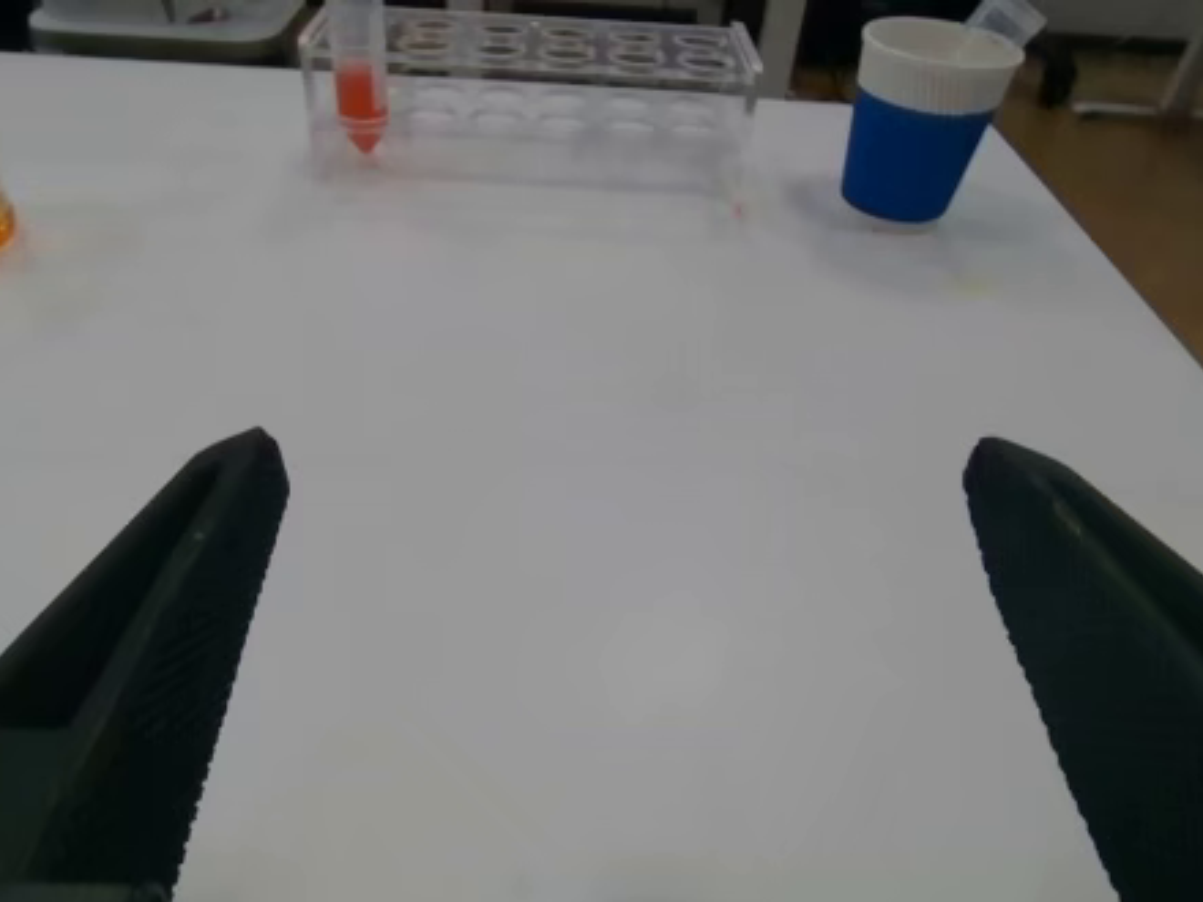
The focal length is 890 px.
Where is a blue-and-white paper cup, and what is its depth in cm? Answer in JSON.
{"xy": [939, 66], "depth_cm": 41.8}
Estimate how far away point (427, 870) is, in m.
0.228
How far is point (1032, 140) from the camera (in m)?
2.526
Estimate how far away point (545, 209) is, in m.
0.491
